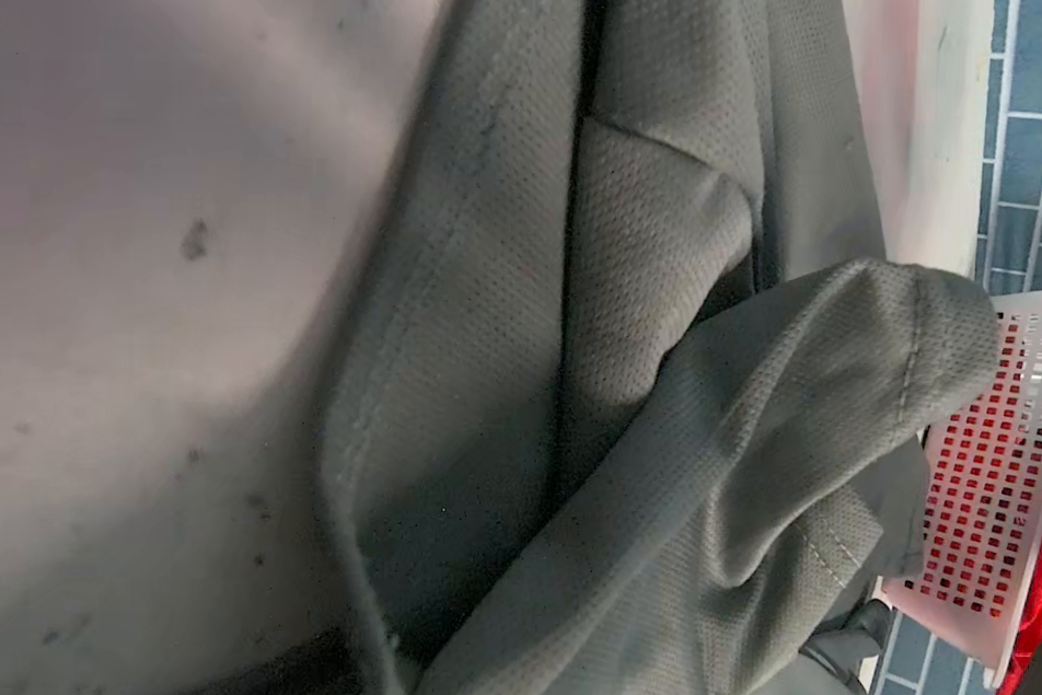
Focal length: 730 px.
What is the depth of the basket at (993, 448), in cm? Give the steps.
Real span ≈ 30.3 cm
Opposite edges: (942, 637), (1035, 292)
Apparent span = √((1035 − 942)² + (637 − 292)²) = 357 px
Depth = focal length × real span / apparent span = 730 × 30.3 / 357 = 62.0 cm
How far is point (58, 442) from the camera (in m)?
0.068
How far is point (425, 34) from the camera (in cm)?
9.2
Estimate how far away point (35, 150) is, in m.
0.061
